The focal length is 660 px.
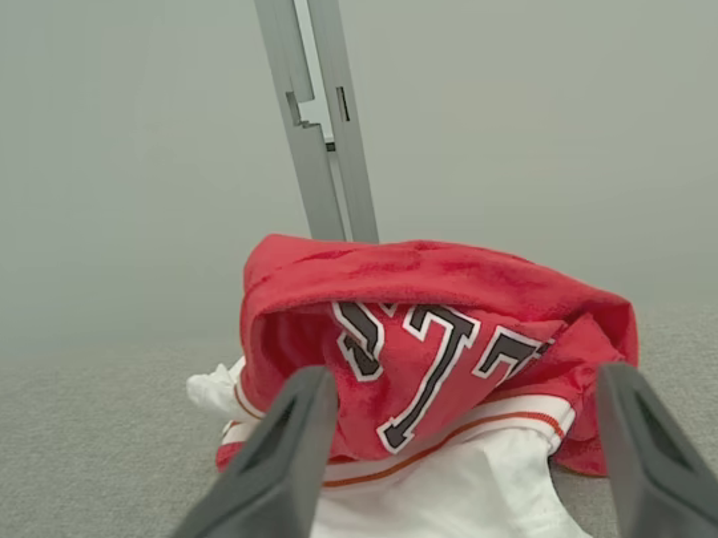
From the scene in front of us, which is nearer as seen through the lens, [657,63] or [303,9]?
[657,63]

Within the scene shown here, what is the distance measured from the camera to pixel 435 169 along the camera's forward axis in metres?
0.71

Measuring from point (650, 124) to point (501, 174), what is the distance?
0.16 metres

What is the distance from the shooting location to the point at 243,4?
0.70m

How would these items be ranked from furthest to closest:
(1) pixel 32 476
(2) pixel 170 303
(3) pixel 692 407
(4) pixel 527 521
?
(2) pixel 170 303 → (1) pixel 32 476 → (3) pixel 692 407 → (4) pixel 527 521

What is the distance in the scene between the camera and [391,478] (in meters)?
0.27

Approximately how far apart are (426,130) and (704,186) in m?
0.30

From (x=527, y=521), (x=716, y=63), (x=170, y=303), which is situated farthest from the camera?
(x=170, y=303)

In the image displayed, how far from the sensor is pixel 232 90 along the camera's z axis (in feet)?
2.40

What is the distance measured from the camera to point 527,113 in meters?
0.67

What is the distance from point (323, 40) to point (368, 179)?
0.480 ft

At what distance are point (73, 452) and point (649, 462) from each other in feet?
1.19

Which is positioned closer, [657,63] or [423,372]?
[423,372]

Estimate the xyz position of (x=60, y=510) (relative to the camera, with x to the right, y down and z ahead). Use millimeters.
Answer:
(-145, 119, 329)

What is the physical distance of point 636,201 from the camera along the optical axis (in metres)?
0.68

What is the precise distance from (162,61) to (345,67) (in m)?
0.19

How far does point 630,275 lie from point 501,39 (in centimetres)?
28.9

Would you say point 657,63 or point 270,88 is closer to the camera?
point 657,63

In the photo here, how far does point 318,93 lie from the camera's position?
0.71 m

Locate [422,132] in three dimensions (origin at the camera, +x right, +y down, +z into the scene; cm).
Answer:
(6.8, -14.3, 70.4)

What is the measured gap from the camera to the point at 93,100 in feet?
2.51

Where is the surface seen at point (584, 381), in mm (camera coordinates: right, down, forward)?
(89, 45, 249)

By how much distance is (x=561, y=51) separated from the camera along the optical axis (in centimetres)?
64.6
